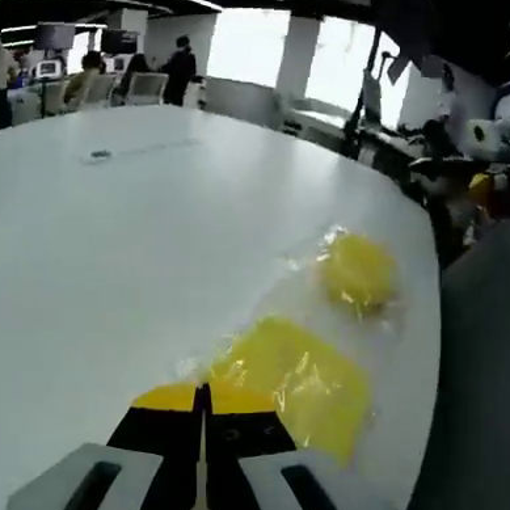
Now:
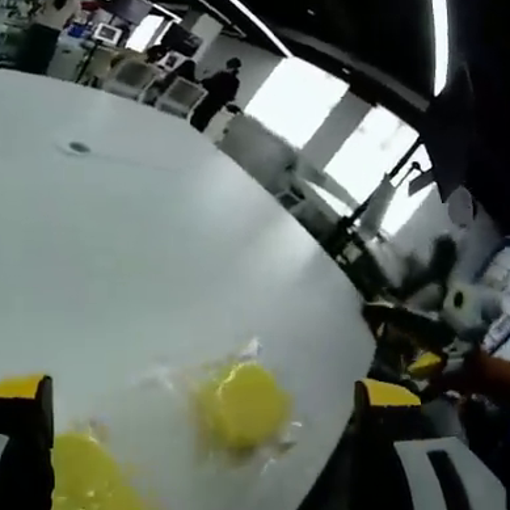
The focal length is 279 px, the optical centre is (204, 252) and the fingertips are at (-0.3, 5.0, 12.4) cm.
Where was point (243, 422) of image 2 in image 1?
[370, 275]
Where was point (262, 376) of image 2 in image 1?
[360, 238]
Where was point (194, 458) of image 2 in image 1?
[348, 325]
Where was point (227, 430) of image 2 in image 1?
[361, 288]
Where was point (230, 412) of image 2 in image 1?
[355, 268]
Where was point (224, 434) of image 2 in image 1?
[360, 293]
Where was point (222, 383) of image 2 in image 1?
[336, 252]
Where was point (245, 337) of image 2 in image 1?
[325, 228]
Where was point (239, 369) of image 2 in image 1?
[341, 240]
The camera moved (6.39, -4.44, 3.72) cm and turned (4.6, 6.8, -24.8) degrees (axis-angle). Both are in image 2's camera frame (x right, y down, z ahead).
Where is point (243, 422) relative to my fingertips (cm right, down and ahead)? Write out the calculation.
Match in image 1: (370, 275)
Lens distortion: too large to triangulate
Depth by eye ≈ 18.3 cm
Right of the camera ≈ 3.0 cm
Down from the camera ≈ 13.1 cm
Offset = (right, down, depth) - fingertips = (3.0, 13.1, 18.3) - (-0.3, 5.0, 12.4) = (3.3, 8.1, 5.9) cm
Would closing now pinch that exact spot? no
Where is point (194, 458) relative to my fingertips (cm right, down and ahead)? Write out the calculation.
Match in image 1: (348, 325)
Lens distortion: too large to triangulate
Depth by eye ≈ 17.5 cm
Right of the camera ≈ -0.8 cm
Down from the camera ≈ 16.2 cm
Offset = (right, down, depth) - fingertips = (-0.8, 16.2, 17.5) - (-0.3, 5.0, 12.4) = (-0.5, 11.2, 5.1) cm
Would closing now pinch that exact spot? no
